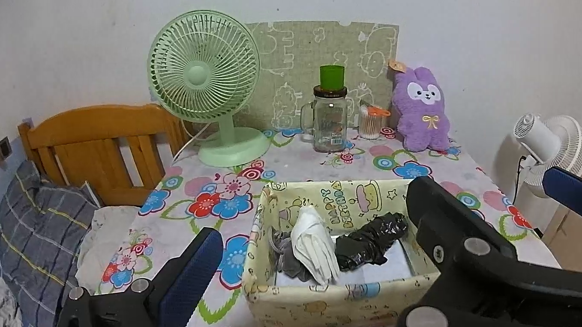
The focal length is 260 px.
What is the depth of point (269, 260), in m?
0.260
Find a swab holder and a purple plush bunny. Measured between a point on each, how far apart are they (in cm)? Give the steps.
Swab holder: at (370, 121), depth ≈ 62.7 cm
Purple plush bunny: at (422, 108), depth ≈ 58.4 cm
Gap in the image plane ≈ 12.3 cm
Depth gap = 62.7 - 58.4 = 4.3 cm
Total distance = sqrt(gap in the image plane^2 + depth gap^2) = sqrt(12.3^2 + 4.3^2) = 13.0 cm
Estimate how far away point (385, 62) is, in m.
0.644
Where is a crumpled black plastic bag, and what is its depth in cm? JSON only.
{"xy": [369, 238], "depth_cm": 31.2}
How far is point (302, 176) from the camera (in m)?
0.504
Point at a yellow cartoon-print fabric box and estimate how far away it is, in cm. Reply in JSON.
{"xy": [328, 300], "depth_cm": 19.1}
